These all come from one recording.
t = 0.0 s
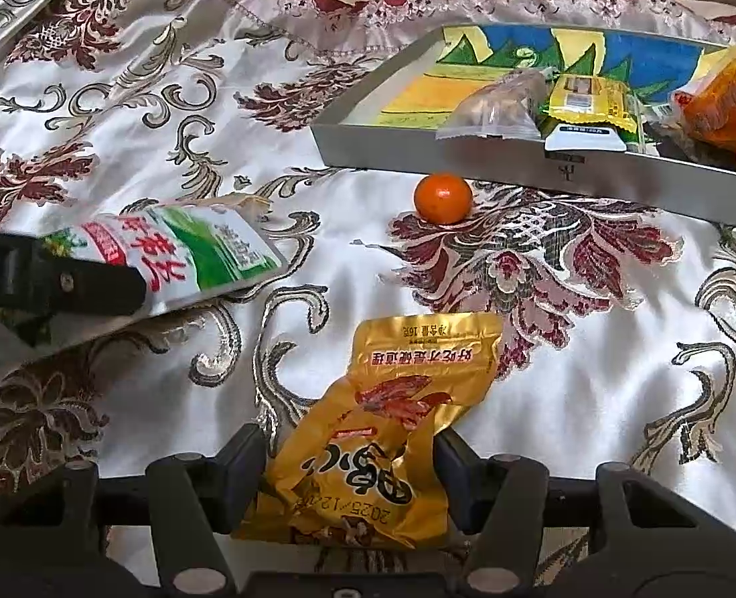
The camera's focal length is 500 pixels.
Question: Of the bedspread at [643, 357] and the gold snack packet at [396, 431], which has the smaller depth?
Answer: The gold snack packet.

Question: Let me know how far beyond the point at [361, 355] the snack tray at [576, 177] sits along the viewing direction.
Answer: 106 mm.

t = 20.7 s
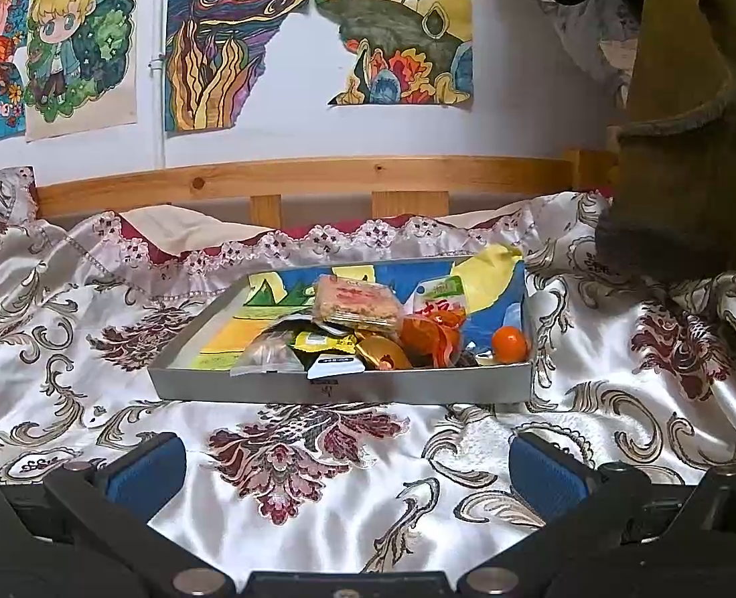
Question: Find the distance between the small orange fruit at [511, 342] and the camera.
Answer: 415 mm.

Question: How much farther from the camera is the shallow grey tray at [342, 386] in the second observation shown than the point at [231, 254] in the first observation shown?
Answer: 182 mm.

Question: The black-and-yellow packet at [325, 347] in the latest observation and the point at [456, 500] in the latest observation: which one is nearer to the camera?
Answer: The point at [456, 500] in the latest observation.

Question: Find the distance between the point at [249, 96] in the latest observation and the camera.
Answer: 783 mm.

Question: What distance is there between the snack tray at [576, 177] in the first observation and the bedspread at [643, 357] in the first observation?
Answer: 127 mm.

